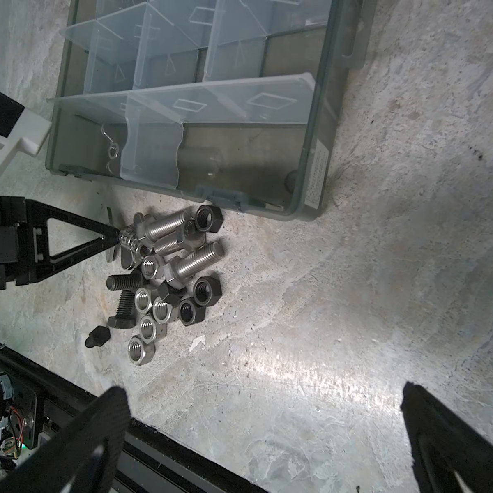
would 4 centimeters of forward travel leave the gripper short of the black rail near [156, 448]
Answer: yes
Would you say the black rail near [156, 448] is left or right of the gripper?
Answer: left
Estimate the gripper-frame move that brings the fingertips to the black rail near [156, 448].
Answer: left by 9.3 centimeters, down by 18.2 centimeters, forward by 8.6 centimeters
